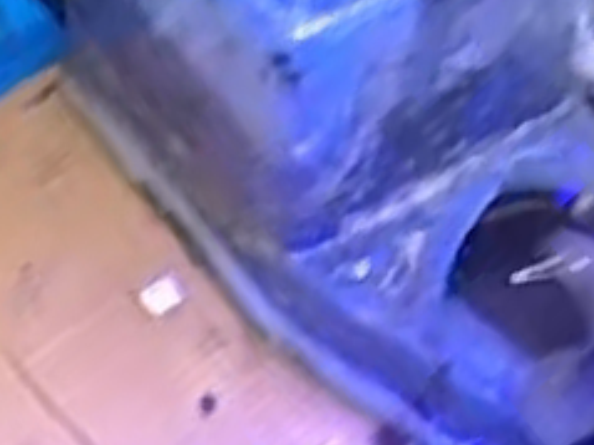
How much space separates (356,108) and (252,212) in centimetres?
5.1

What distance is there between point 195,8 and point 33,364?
11.3 centimetres

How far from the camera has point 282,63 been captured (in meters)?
0.353

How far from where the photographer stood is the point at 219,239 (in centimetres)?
43.2

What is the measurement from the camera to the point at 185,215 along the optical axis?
44.1 cm

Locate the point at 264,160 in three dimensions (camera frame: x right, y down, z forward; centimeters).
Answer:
(-0.8, -1.5, 39.0)

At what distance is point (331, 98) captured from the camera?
36.7cm

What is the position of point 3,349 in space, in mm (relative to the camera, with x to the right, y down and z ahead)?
(-79, 34, 429)

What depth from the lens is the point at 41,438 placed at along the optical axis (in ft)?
1.357

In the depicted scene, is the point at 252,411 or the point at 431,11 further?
the point at 252,411

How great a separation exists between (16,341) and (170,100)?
7.8 cm

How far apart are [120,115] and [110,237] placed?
1.40 inches

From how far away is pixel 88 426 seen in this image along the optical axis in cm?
41.6

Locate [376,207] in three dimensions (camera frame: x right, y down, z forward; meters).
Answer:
(0.020, -0.004, 0.409)

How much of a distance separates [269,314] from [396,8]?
10.3cm

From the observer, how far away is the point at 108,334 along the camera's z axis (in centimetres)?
43.2

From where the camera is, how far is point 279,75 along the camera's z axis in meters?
0.357

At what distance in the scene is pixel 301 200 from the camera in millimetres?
390

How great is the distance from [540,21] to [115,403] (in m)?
0.149
